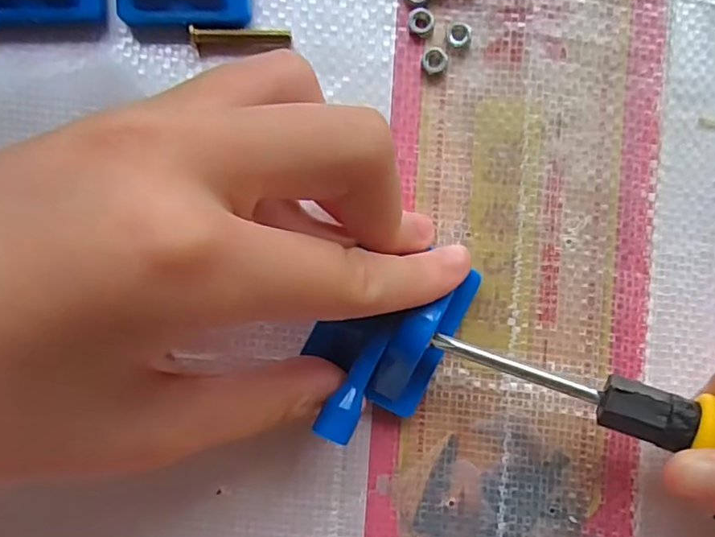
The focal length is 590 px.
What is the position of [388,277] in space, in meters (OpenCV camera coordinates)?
(0.007, 0.002, 0.132)

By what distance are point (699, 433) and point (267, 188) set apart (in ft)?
0.349

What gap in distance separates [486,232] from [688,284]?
0.059 meters

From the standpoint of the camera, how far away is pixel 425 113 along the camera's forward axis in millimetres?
166

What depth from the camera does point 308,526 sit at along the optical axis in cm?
16.0

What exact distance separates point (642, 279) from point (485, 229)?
45 millimetres

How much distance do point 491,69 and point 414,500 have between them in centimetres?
12.1

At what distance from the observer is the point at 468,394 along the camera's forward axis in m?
0.158

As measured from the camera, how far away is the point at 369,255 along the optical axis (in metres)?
0.132

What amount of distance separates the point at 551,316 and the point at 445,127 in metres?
0.060

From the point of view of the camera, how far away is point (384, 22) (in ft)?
0.554

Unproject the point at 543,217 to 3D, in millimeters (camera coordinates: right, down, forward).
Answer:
(52, -14, 159)

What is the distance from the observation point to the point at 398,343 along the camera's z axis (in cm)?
14.7

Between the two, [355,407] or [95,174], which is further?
[355,407]

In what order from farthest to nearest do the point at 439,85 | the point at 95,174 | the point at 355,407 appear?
the point at 439,85
the point at 355,407
the point at 95,174

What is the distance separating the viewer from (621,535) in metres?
0.146

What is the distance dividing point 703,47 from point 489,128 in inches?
2.52

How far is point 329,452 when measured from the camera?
0.529 ft

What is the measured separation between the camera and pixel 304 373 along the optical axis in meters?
0.146

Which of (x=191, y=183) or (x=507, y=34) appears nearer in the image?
(x=191, y=183)

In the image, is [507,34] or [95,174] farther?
[507,34]

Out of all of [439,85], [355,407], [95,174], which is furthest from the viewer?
[439,85]

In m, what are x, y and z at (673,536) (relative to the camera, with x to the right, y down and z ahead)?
(0.087, 0.074, 0.146)
